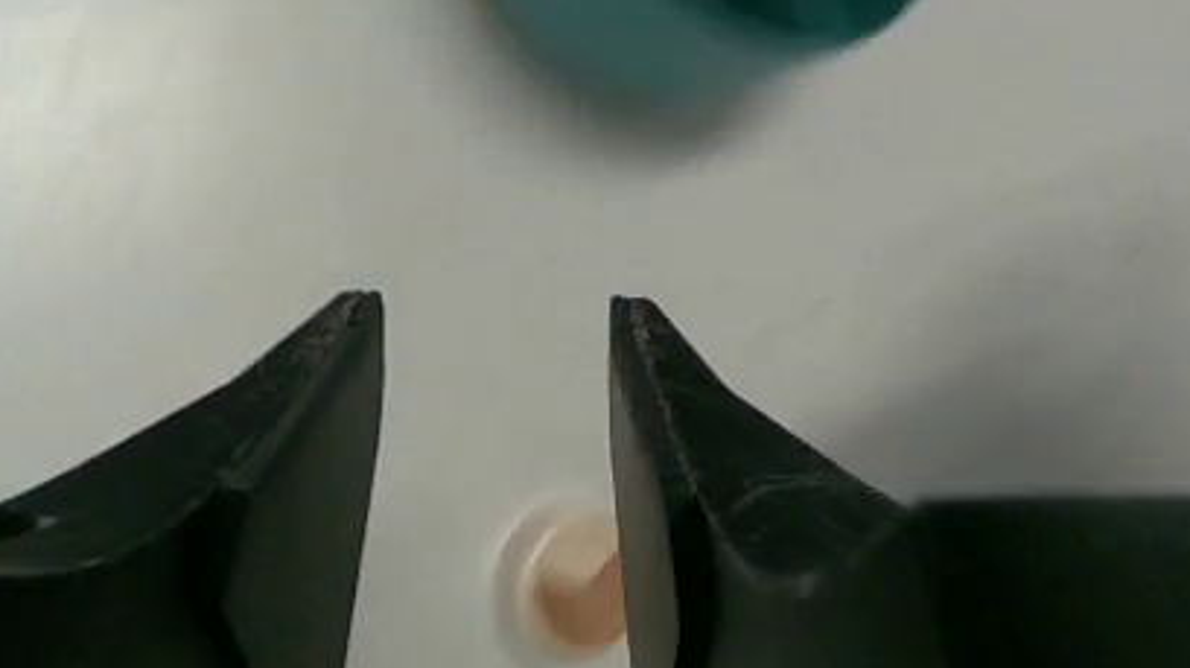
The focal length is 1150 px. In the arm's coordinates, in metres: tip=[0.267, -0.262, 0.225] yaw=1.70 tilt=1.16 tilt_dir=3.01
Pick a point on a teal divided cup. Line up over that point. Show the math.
Teal divided cup: at (646, 30)
Going straight down, the gripper lands at: (154, 375)
Offset right in the picture: about 0.118 m
Offset up in the picture: about 0.100 m
Picture right, in the arm's axes = (cos(yaw), sin(yaw)) = (cos(1.70), sin(1.70)) = (-0.129, 0.992)
Picture up, in the arm's axes = (-sin(yaw), cos(yaw)) = (-0.992, -0.129)
Move = offset right * picture right + offset up * picture up = 0.118 * (-0.129, 0.992) + 0.100 * (-0.992, -0.129) = (-0.114, 0.104) m
Target = tip + move = (0.267, -0.262) + (-0.114, 0.104) = (0.153, -0.158) m
Distance to move = sqrt((-0.114)^2 + 0.104^2) = 0.154 m
Lined up already (within 0.02 m)? 0.154 >= 0.02, so no
